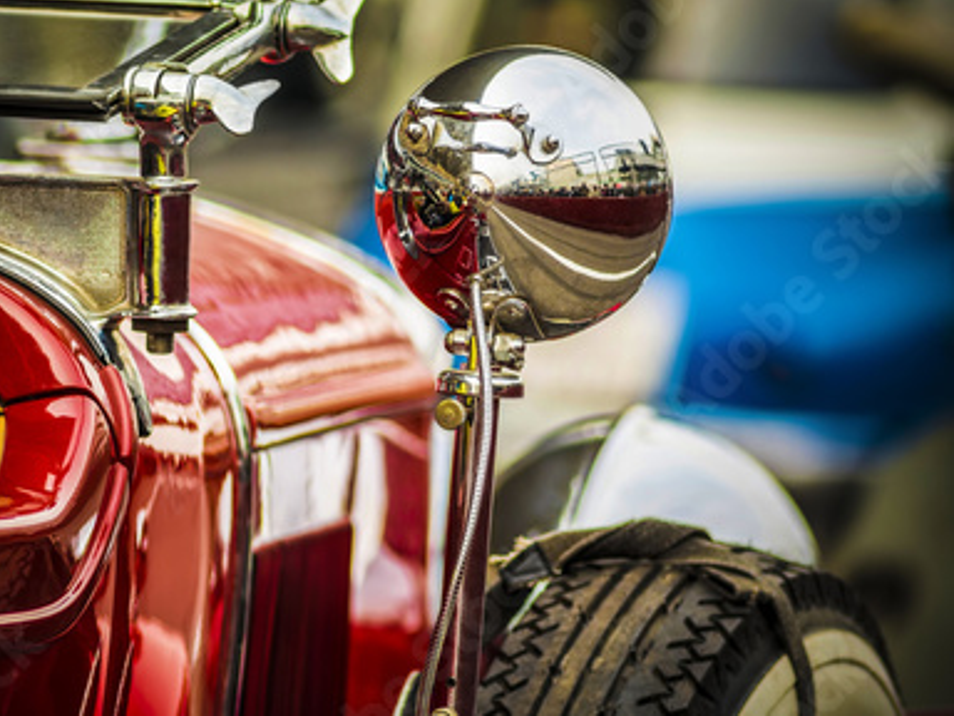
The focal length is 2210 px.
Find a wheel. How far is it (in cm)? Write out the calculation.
Location: (686, 642)
Edges: (493, 652), (880, 642)
Size in the image = √((880 - 493)² + (652 - 642)²) = 387 px
Actual size ≈ 25.0 cm
Depth = focal length × actual size / size in the image = 2210 × 25.0 / 387 = 142.8 cm
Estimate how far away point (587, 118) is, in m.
1.278
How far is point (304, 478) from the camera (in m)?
1.527
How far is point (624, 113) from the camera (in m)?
1.293
